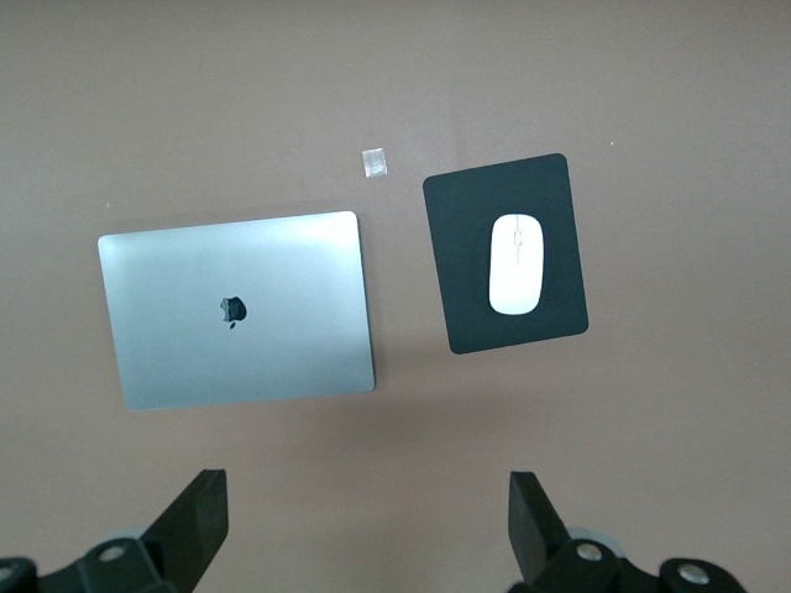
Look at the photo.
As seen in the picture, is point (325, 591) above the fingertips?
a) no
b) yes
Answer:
a)
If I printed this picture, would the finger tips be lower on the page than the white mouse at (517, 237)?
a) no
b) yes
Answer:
b)
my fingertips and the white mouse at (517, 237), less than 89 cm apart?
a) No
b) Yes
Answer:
b)
